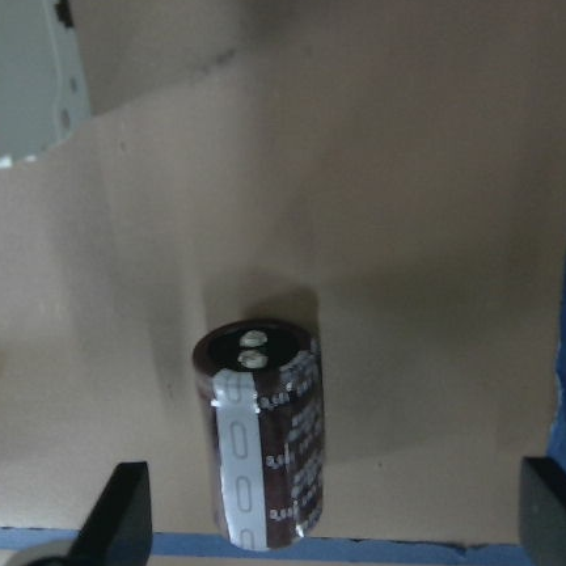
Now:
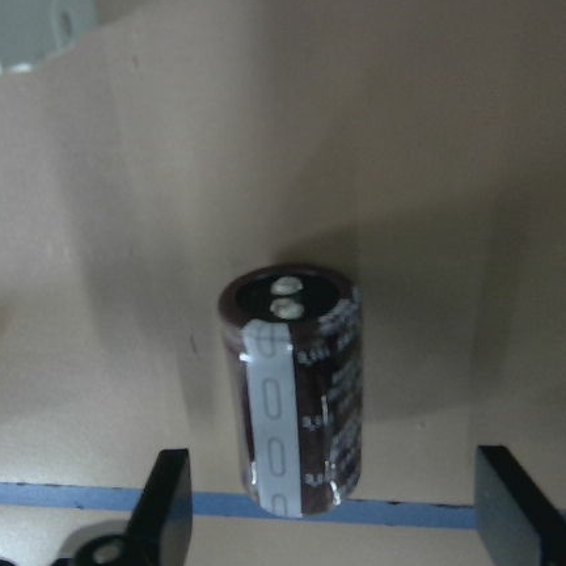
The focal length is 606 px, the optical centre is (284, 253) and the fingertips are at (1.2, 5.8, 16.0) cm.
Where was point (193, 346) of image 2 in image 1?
[170, 394]
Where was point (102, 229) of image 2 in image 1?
[90, 289]
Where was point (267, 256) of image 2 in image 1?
[237, 312]
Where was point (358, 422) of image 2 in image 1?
[318, 462]
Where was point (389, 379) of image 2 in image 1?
[349, 423]
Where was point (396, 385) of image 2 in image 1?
[355, 429]
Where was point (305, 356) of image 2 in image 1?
[268, 401]
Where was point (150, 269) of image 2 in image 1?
[132, 324]
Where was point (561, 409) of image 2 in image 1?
[503, 449]
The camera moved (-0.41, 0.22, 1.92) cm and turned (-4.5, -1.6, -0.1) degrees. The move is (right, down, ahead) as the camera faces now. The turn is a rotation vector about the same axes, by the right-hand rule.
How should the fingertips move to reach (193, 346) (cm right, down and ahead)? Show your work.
Same point in image 1: (170, 394)
Lens distortion: small
With the camera's turn undone = (170, 394) rotated by (4.5, 1.6, 0.1) degrees = (189, 344)
Disparity in x = 189 - 193 = -4 px, too small to triangulate
Estimated depth ~ 15.7 cm
Right of the camera = (x - centre x) * depth / focal length = (193 - 284) * 15.7 / 606 = -2.4 cm
Down from the camera = (y - centre y) * depth / focal length = (346 - 253) * 15.7 / 606 = 2.4 cm
Offset = (right, down, depth) - fingertips = (-2.4, 2.4, 15.7) - (1.2, 5.8, 16.0) = (-3.6, -3.4, -0.3) cm
Is that point where the fingertips would close? no
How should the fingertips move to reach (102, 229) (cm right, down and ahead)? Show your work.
Same point in image 1: (90, 289)
Lens distortion: small, but the point shifts too little to triangulate reliably
Estimated depth ~ 14.4 cm
Right of the camera = (x - centre x) * depth / focal length = (102 - 284) * 14.4 / 606 = -4.3 cm
Down from the camera = (y - centre y) * depth / focal length = (229 - 253) * 14.4 / 606 = -0.6 cm
Offset = (right, down, depth) - fingertips = (-4.3, -0.6, 14.4) - (1.2, 5.8, 16.0) = (-5.5, -6.4, -1.6) cm
Is that point where the fingertips would close? no
